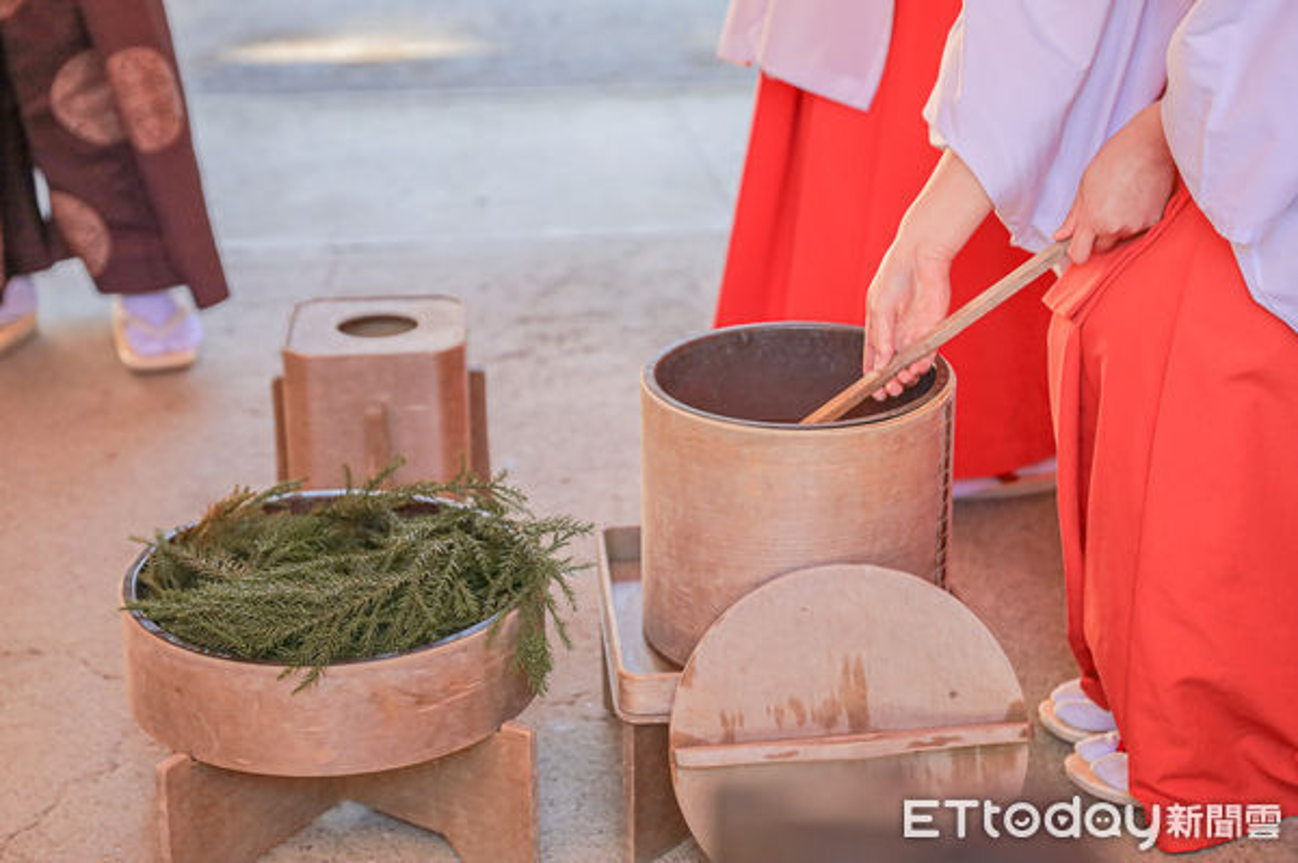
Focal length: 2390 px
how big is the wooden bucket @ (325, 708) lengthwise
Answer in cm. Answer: 33.1 centimetres
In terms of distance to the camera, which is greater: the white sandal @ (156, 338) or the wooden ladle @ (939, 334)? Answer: the white sandal
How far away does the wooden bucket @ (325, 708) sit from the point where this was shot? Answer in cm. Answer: 197.2 centimetres
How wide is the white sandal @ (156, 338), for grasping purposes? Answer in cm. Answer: 10.3 centimetres
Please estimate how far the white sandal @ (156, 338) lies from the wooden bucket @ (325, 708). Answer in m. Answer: 1.499 metres
